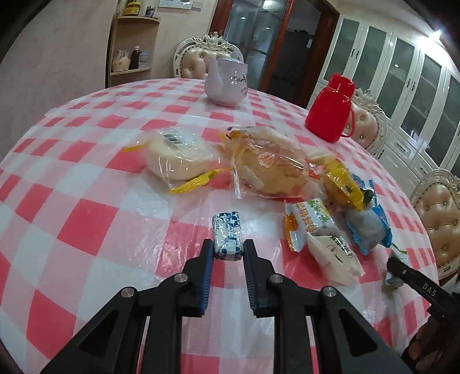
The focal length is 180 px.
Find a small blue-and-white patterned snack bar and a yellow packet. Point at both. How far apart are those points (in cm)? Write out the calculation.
Small blue-and-white patterned snack bar: at (226, 235), depth ≈ 11.9 cm
Yellow packet: at (343, 184), depth ≈ 18.3 cm
Difference across the image ≈ 14.9 cm
Depth difference = 18.3 - 11.9 = 6.4 cm
Distance = sqrt(difference across the image^2 + depth difference^2) = sqrt(14.9^2 + 6.4^2) = 16.2 cm
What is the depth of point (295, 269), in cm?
14.3
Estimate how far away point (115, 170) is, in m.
0.180
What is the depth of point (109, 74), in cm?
60.4
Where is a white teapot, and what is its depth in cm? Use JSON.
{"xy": [226, 82], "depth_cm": 38.2}
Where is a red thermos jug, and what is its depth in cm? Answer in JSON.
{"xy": [330, 108], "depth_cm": 41.2}
